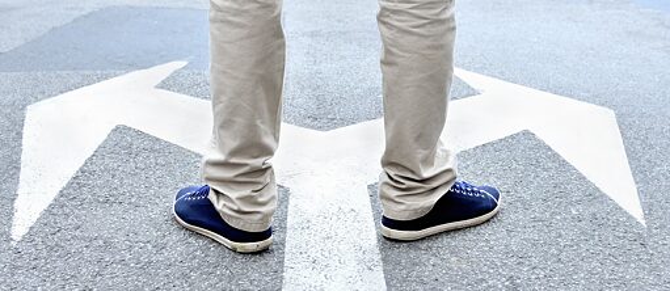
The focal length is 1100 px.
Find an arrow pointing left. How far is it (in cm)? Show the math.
Pixel: (91, 127)
Endpoints: (20, 177), (185, 62)
Apparent size = sqrt((185 - 20)**2 + (177 - 62)**2) = 201 px
True size ~ 55.8 cm
Distance from the camera = focal length * true size / apparent size = 1100 * 55.8 / 201 = 305.4 cm
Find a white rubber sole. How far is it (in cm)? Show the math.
Pixel: (439, 227)
Endpoints: (384, 236), (497, 213)
Apparent size = sqrt((497 - 384)**2 + (236 - 213)**2) = 115 px
True size ~ 24.8 cm
Distance from the camera = focal length * true size / apparent size = 1100 * 24.8 / 115 = 237.2 cm
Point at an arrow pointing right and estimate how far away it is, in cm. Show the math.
Pixel: (552, 127)
Endpoints: (455, 72), (631, 172)
Apparent size = sqrt((631 - 455)**2 + (172 - 72)**2) = 202 px
True size ~ 56.5 cm
Distance from the camera = focal length * true size / apparent size = 1100 * 56.5 / 202 = 307.7 cm
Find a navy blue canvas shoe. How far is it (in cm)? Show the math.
Pixel: (447, 213)
Endpoints: (383, 235), (500, 194)
Apparent size = sqrt((500 - 383)**2 + (235 - 194)**2) = 124 px
True size ~ 27.2 cm
Distance from the camera = focal length * true size / apparent size = 1100 * 27.2 / 124 = 241.3 cm
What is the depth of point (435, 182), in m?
2.365
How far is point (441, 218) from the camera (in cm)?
239.7
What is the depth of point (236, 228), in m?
2.310
